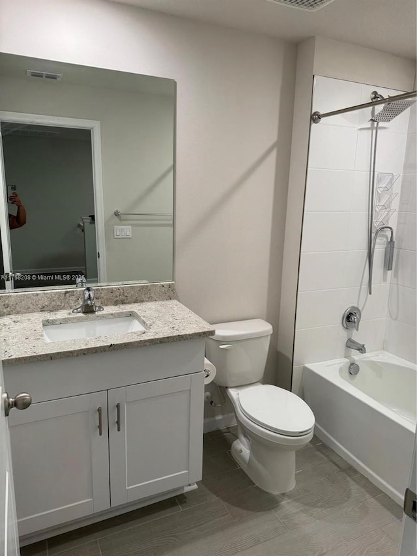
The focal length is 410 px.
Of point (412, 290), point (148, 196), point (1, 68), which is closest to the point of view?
point (1, 68)

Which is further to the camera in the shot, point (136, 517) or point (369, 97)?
point (369, 97)

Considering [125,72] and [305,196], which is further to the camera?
[305,196]

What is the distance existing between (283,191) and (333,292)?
28.2 inches

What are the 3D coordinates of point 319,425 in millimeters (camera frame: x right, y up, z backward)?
(693, -922, -2541)

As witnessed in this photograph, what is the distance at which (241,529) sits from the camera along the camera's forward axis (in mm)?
1845

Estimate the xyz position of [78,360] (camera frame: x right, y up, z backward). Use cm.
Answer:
(-49, -32, -155)

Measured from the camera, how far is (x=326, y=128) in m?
2.34

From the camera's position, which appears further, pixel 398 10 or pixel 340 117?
pixel 340 117

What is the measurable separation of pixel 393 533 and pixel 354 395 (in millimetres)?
652

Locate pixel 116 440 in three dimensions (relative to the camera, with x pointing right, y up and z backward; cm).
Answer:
(-38, -68, -170)

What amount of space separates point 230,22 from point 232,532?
8.01 feet

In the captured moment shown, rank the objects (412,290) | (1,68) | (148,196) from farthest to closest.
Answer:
(412,290)
(148,196)
(1,68)

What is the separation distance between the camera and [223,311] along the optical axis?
96.7 inches

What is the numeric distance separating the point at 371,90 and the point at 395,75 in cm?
22

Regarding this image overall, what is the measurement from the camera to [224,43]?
2.13 m

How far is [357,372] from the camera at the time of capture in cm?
270

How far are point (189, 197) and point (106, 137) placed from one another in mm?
519

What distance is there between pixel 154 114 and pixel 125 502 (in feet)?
6.03

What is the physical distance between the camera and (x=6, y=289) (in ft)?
6.22

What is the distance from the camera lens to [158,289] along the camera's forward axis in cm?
221

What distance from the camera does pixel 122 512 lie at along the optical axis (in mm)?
1854

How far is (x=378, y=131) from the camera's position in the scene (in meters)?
2.49
